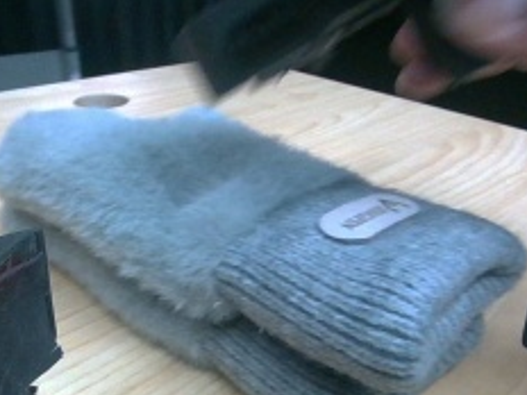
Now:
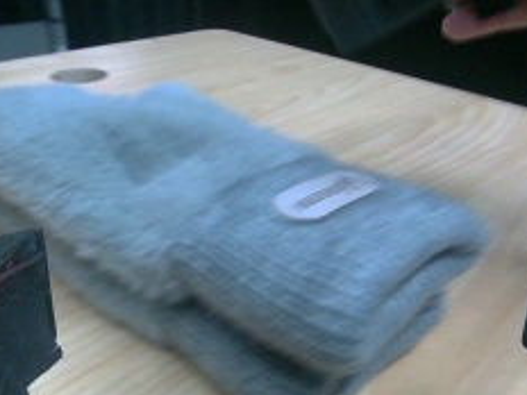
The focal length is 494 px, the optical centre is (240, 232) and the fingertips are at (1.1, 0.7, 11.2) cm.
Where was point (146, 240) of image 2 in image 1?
[192, 259]
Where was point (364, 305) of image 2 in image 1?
[418, 324]
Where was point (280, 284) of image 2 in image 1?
[331, 304]
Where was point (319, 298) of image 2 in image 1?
[371, 317]
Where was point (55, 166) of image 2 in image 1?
[98, 187]
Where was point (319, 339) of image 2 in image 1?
[373, 358]
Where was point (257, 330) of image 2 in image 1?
[308, 349]
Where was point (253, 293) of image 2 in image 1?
[303, 313]
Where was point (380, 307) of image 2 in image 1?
[432, 326]
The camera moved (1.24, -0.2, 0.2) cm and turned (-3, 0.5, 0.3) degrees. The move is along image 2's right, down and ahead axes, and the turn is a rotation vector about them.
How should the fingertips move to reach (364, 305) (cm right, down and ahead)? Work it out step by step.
Same point in image 1: (418, 324)
Lens distortion: small
Without the rotation = (418, 324) rotated by (3, -0.5, -0.3) degrees = (412, 296)
Parallax in x = 412 - 364 = 48 px
Pixels from centre = 412 - 240 = 172 px
Depth = (focal length × move right - pixels from centre × move ahead) / parallax = (494 × 1.24 - 172 × 0.2) / 48 = (612.56 - 34.4) / 48 = 578.16 / 48 = 12.0 cm
Right of the camera = (x - centre x) × depth / focal length = (364 - 240) × 12.0 / 494 = 3.0 cm
Down from the camera = (y - centre y) × depth / focal length = (305 - 232) × 12.0 / 494 = 1.8 cm
From the fingertips = (right, down, depth) - fingertips = (3.0, 1.8, 12.0) - (1.1, 0.7, 11.2) = (1.9, 1.1, 0.8) cm
Between the fingers? maybe
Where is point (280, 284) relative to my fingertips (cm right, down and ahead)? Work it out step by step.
Same point in image 1: (331, 304)
Lens distortion: small
Without the rotation = (331, 304) rotated by (3, -0.5, -0.3) degrees = (326, 277)
Parallax in x = 326 - 280 = 46 px
Pixels from centre = 326 - 240 = 86 px
Depth = (focal length × move right - pixels from centre × move ahead) / parallax = (494 × 1.24 - 86 × 0.2) / 46 = (612.56 - 17.2) / 46 = 595.36 / 46 = 12.9 cm
Right of the camera = (x - centre x) × depth / focal length = (280 - 240) × 12.9 / 494 = 1.0 cm
Down from the camera = (y - centre y) × depth / focal length = (284 - 232) × 12.9 / 494 = 1.4 cm
From the fingertips = (right, down, depth) - fingertips = (1.0, 1.4, 12.9) - (1.1, 0.7, 11.2) = (-0.1, 0.7, 1.7) cm
Between the fingers? maybe
